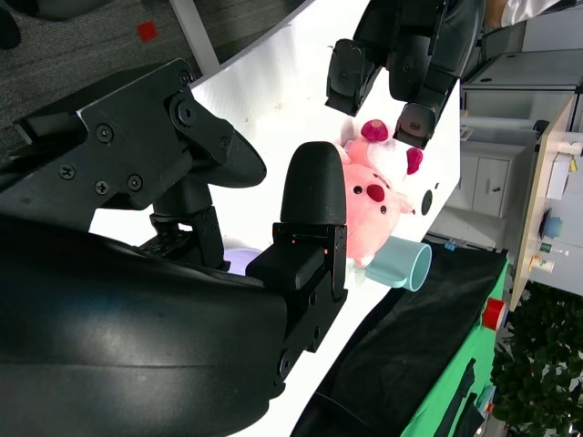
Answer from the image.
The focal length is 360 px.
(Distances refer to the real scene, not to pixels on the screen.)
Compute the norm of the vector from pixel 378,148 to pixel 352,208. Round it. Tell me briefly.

About 10 cm.

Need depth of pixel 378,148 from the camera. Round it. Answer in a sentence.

It's 46 cm away.

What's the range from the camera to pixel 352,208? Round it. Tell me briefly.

42 cm or so.

